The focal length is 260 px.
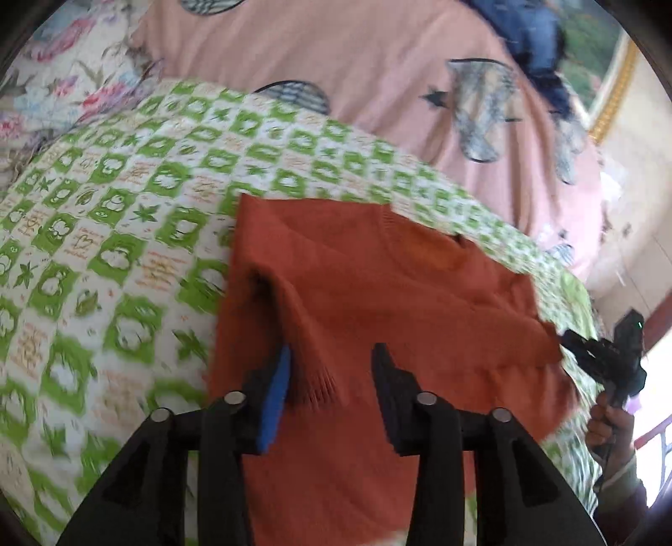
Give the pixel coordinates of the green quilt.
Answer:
(105, 219)

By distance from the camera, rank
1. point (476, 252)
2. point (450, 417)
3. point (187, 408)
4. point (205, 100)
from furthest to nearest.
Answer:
1. point (476, 252)
2. point (205, 100)
3. point (187, 408)
4. point (450, 417)

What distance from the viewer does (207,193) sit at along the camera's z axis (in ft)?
0.709

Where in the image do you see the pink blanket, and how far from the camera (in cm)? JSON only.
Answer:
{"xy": [378, 63], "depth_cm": 27.8}

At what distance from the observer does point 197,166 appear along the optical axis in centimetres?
22.5

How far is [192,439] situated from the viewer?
0.063 meters

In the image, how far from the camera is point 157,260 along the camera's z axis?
6.46 inches

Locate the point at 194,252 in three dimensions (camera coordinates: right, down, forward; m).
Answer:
(-0.107, -0.023, 0.183)

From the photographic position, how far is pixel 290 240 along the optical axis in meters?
0.213

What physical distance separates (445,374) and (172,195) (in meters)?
0.297

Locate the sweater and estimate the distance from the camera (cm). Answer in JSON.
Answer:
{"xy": [378, 303], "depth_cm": 21.1}

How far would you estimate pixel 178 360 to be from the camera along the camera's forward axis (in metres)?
0.134

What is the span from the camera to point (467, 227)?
0.415 metres

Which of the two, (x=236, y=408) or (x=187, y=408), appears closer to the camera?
(x=236, y=408)

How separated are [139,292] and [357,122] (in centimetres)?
38.6

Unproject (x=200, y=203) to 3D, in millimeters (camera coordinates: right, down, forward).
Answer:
(-119, -71, 208)

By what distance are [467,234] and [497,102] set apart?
25.8 centimetres

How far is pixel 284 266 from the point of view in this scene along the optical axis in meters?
0.199

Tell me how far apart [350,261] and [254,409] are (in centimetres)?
17.5

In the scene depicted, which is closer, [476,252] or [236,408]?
[236,408]
